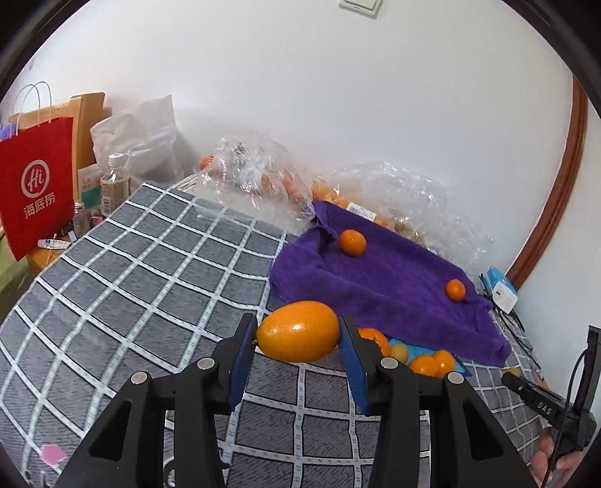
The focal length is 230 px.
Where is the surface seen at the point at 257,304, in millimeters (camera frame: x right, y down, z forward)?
(-35, 39, 198)

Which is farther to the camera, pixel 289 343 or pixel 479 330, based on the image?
pixel 479 330

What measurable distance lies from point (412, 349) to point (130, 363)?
0.262m

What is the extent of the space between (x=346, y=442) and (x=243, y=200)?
11.99 inches

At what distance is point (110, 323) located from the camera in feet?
0.402

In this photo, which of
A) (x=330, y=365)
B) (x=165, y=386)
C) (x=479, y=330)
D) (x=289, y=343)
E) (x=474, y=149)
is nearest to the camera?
(x=165, y=386)

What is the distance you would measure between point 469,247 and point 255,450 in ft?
1.930

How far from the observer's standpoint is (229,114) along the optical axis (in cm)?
44.7

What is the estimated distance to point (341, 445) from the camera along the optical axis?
11.9 cm

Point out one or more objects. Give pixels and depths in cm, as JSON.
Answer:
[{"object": "oval orange fruit", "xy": [298, 332], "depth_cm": 9.9}]

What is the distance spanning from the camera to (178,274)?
0.192m

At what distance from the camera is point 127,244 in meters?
0.189

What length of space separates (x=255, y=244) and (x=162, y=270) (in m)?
0.114

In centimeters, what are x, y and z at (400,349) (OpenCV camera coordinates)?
(9.8, 8.4, 19.0)

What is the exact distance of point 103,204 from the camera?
0.296 metres

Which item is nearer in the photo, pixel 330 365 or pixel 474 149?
pixel 330 365

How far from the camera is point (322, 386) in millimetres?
156

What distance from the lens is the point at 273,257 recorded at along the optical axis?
0.262 meters
